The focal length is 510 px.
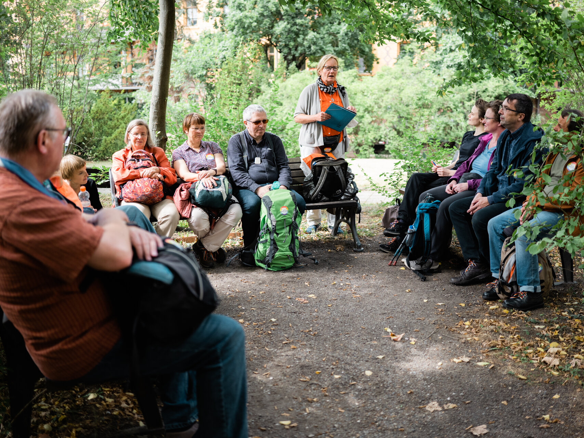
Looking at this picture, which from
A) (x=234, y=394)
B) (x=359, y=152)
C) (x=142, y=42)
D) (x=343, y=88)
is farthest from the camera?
(x=359, y=152)

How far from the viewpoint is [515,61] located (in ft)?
23.2

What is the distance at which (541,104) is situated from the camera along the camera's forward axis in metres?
8.66

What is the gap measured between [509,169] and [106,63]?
13.4 m

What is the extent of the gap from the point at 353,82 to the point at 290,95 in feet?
9.33

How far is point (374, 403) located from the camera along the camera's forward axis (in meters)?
2.96

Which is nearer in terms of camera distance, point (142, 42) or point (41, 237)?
point (41, 237)

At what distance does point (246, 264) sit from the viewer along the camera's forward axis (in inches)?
221

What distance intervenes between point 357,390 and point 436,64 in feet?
70.8

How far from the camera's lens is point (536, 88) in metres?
7.68

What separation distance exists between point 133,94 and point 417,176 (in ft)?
66.9

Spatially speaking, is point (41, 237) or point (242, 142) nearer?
point (41, 237)

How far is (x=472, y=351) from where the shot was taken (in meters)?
3.60

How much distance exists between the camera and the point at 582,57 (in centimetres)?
421

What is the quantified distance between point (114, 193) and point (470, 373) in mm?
3883

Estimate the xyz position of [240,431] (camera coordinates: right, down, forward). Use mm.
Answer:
(-206, 854, 2037)

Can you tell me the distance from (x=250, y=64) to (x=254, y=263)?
318 inches

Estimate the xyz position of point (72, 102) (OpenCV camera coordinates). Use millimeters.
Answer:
(-4610, -2441, 10625)

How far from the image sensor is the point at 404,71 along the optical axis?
2048 centimetres

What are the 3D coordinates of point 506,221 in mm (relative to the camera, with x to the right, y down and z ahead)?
(1943, 26, 4587)

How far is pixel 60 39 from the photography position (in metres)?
8.71

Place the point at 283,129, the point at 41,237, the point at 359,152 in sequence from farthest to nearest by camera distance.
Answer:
the point at 359,152 → the point at 283,129 → the point at 41,237

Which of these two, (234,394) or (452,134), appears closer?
(234,394)
